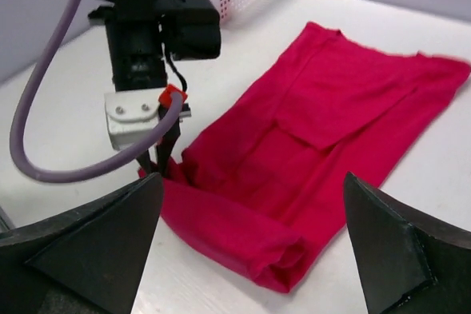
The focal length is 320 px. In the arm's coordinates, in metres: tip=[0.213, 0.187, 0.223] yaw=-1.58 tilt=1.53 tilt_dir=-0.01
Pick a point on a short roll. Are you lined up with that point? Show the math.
Short roll: pixel (239, 228)
Going straight down, the gripper lands at: (292, 288)
Error right in the image: about -0.046 m
Error up in the image: about 0.048 m
Image right, in the arm's axes = (cos(yaw), sin(yaw)) = (cos(-1.58), sin(-1.58)) = (-0.009, -1.000)
Image up, in the arm's axes = (-sin(yaw), cos(yaw)) = (1.000, -0.009)
Move = error right * image right + error up * image up = -0.046 * (-0.009, -1.000) + 0.048 * (1.000, -0.009) = (0.048, 0.046) m
New position = tip + move = (0.213, 0.187) + (0.048, 0.046) = (0.261, 0.233) m
Length of the move = sqrt(0.048^2 + 0.046^2) = 0.066 m
Lined up (within 0.02 m)? 0.066 >= 0.02, so no
